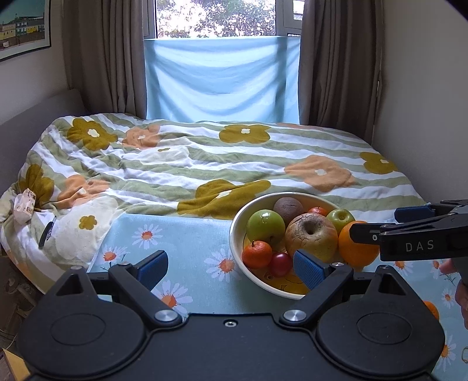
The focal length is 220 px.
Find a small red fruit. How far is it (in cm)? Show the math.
Position in the image: (280, 264)
Edge pixels: (279, 253), (281, 277)
Size in pixels = sqrt((281 - 279)**2 + (277 - 253)**2) = 24 px
Real size ~ 3.1 cm
Depth = focal length * real size / size in pixels = 220 * 3.1 / 24 = 28.4 cm
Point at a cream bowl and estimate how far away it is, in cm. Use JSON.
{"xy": [234, 234], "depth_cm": 29.7}
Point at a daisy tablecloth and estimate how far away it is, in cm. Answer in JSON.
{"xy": [187, 240], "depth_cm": 33.5}
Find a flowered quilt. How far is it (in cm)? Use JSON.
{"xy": [204, 163], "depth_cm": 89.8}
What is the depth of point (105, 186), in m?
0.800
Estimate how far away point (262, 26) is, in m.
1.121
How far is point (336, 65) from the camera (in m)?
1.055
